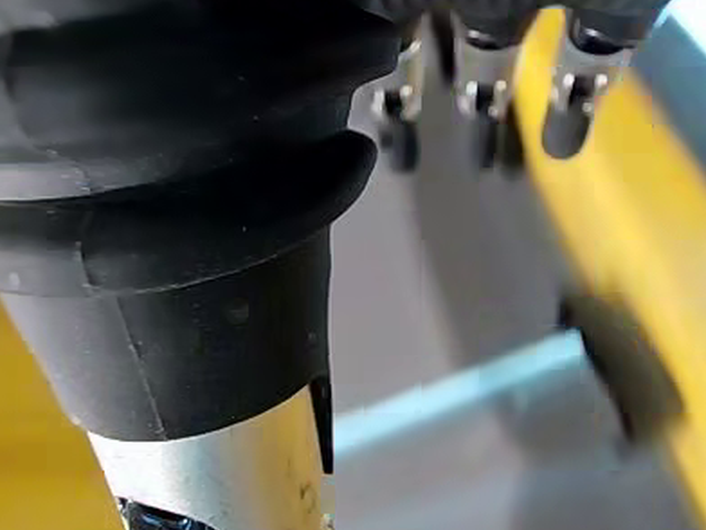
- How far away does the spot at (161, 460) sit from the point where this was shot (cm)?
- Close to 8.8 cm.
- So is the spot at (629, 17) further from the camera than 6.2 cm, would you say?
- Yes.
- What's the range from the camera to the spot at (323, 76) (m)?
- Approximately 0.062 m.
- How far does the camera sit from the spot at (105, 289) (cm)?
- That's 6.5 cm.
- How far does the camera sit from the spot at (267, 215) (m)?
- Close to 0.066 m.
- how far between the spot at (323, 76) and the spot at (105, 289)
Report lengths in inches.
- My estimate is 1.4 in.
